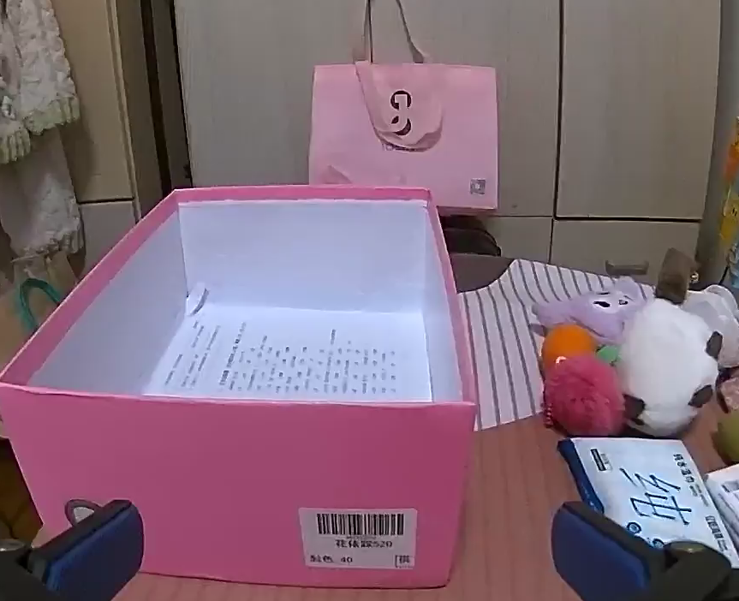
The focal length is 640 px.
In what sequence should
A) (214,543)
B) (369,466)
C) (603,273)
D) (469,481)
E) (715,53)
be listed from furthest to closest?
(603,273) → (715,53) → (469,481) → (214,543) → (369,466)

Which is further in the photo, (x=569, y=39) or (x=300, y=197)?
(x=569, y=39)

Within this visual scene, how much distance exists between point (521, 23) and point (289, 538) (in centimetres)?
106.4

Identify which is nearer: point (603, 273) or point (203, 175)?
point (203, 175)

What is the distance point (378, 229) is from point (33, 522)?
1.104 meters

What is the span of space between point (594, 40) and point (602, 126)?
0.556 ft

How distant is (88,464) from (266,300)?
287 millimetres

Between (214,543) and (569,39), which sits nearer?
(214,543)

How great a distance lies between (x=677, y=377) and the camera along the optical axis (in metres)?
0.354

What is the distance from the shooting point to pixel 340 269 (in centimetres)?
51.1

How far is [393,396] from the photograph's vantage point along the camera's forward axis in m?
0.422

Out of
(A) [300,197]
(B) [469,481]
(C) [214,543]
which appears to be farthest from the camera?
(A) [300,197]

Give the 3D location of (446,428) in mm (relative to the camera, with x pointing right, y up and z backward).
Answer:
(29, -47, -233)

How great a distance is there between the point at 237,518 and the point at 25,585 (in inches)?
7.52

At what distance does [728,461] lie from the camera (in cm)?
35.5

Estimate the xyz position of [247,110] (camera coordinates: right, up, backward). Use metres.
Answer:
(-0.221, 0.356, -1.137)

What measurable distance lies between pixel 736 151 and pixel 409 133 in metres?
0.564

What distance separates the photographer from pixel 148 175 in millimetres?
1355

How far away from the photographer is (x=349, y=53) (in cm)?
109.6

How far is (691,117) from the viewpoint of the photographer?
114.6 cm

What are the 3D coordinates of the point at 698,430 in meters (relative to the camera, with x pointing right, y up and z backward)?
(0.225, -0.083, -0.388)

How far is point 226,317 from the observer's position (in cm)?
52.1

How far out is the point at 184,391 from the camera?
42.5 cm
